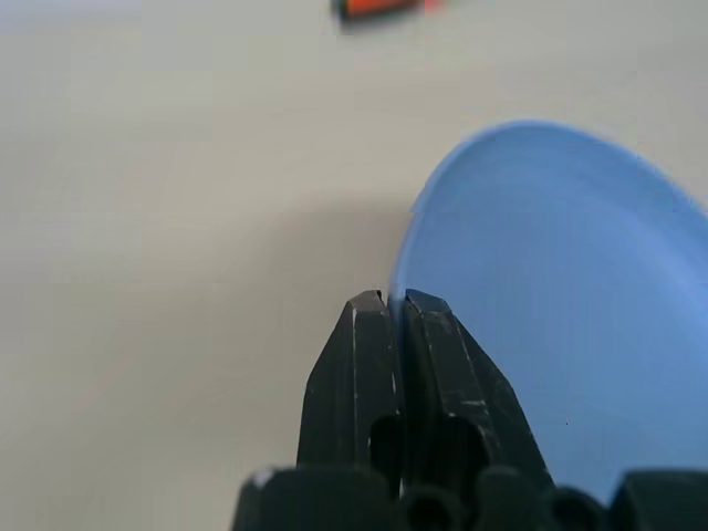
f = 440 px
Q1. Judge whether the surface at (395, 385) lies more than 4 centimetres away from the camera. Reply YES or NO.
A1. YES.

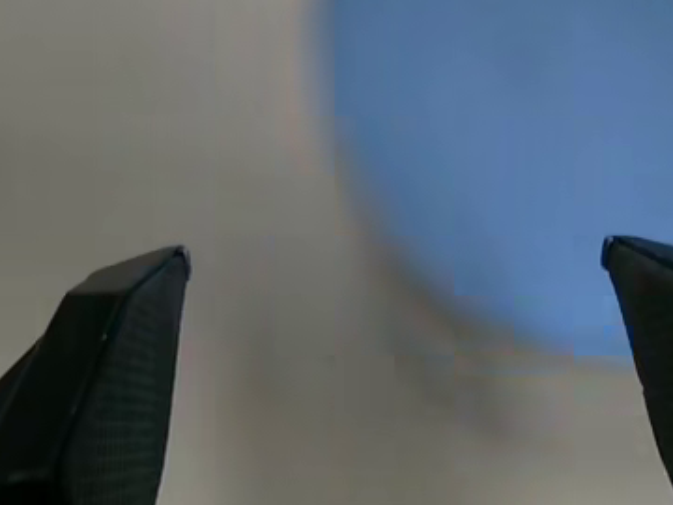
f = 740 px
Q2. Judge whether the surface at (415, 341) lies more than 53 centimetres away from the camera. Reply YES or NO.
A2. NO.

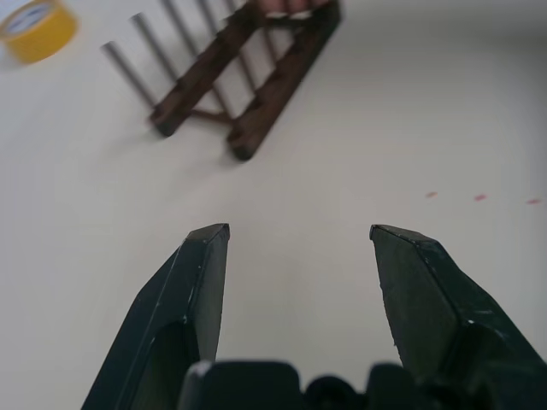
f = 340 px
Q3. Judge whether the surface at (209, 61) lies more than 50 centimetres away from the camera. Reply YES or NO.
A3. NO.

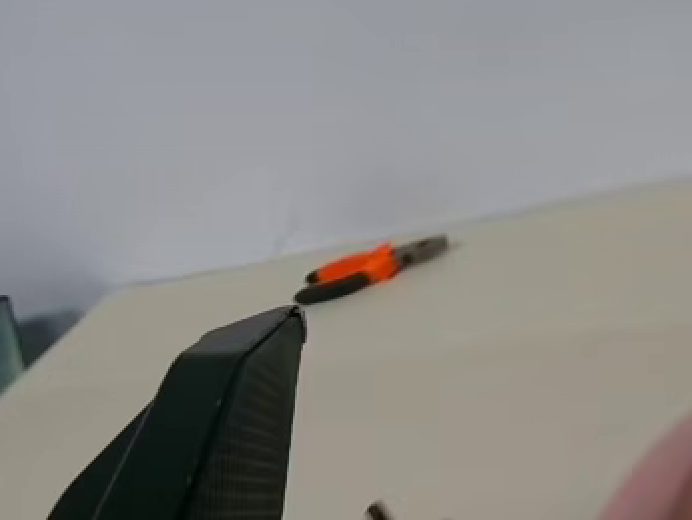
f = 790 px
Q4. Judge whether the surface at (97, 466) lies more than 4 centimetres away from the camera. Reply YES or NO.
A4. YES.

